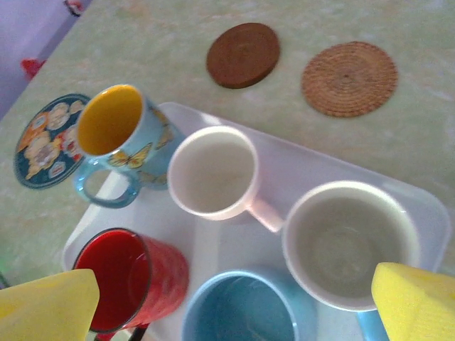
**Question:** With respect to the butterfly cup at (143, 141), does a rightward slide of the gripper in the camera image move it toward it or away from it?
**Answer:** Away from it

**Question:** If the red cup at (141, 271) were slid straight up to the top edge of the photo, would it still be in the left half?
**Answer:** Yes

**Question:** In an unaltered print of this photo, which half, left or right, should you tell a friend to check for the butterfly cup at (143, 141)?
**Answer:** Left

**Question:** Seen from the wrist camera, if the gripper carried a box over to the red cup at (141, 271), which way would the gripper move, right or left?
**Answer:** Left

